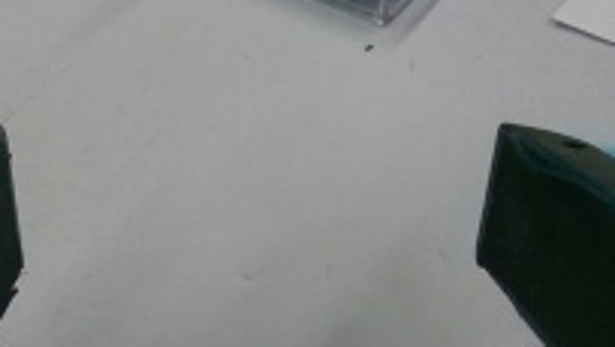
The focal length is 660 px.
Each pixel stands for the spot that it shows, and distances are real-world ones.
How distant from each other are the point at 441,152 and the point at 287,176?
40 millimetres

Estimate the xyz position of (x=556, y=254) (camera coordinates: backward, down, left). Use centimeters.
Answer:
(-9.3, 1.1, -3.3)

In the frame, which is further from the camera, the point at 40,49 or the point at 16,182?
the point at 40,49

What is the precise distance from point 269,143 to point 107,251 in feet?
0.173

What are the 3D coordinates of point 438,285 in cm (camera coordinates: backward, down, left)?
(-15.2, 2.5, -2.9)

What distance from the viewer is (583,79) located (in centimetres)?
18.6

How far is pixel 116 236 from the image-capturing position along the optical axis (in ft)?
0.541

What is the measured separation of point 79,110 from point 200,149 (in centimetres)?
4.3

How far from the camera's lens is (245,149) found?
0.179 meters

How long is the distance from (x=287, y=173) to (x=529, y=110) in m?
0.065

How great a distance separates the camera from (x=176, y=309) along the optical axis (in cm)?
15.2

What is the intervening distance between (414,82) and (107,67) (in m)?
0.094

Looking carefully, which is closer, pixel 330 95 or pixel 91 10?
pixel 330 95

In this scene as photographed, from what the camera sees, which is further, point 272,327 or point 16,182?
point 16,182

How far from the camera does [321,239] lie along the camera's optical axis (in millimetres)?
161

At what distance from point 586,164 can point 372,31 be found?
11.8 centimetres

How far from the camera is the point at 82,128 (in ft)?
0.618

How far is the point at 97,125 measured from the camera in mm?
189

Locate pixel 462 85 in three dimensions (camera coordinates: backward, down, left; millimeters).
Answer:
(-187, -24, -41)

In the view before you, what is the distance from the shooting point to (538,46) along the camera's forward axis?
0.194 meters

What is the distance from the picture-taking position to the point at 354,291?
153 mm

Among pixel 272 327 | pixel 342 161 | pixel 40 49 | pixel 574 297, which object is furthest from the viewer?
pixel 40 49

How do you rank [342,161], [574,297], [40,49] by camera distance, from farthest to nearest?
[40,49]
[342,161]
[574,297]
